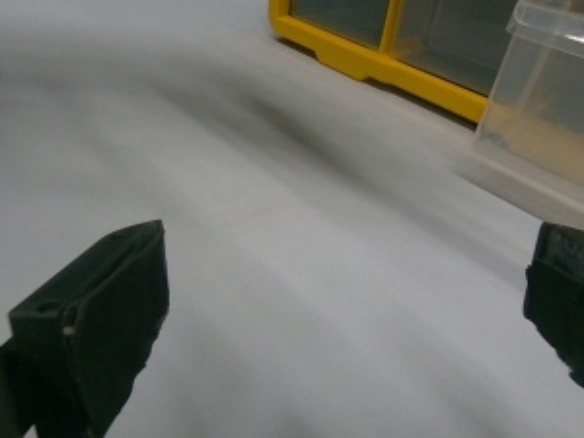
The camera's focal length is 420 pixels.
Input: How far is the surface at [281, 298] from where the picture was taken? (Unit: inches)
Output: 6.9 in.
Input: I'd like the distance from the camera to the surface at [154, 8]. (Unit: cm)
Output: 48.3 cm.
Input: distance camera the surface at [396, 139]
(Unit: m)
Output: 0.294 m.
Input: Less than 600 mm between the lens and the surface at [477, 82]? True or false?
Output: True.
